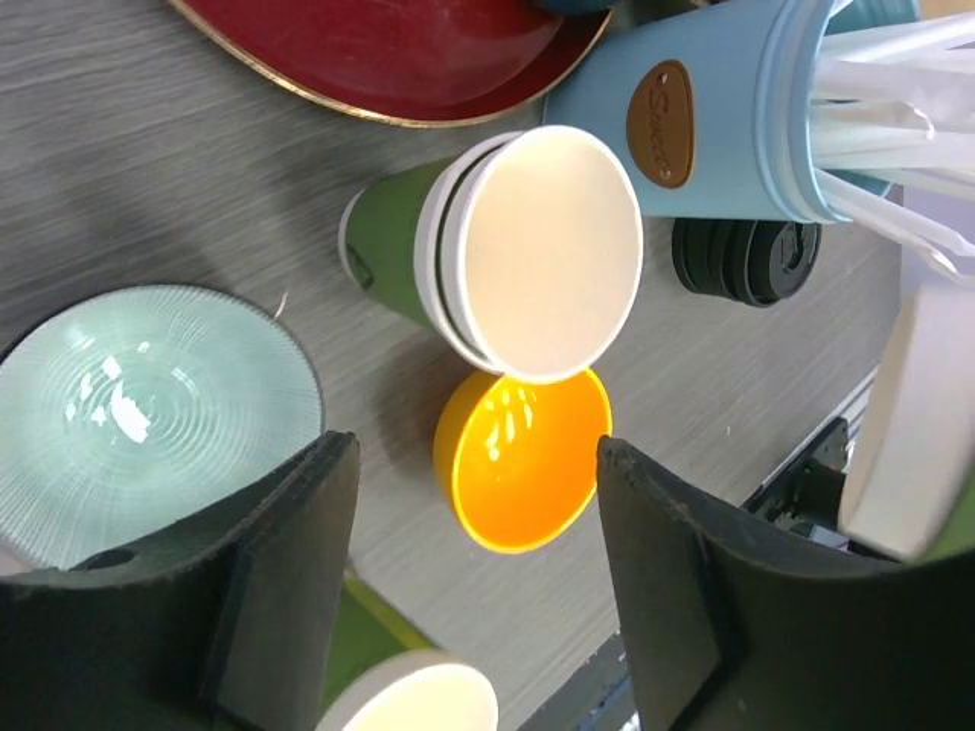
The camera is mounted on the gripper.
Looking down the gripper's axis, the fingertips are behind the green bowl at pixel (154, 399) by 67 millimeters.
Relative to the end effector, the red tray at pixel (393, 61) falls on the left.
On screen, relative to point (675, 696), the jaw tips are higher.
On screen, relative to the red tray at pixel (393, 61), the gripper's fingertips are lower.
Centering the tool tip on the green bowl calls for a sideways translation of 135 millimeters to the left.
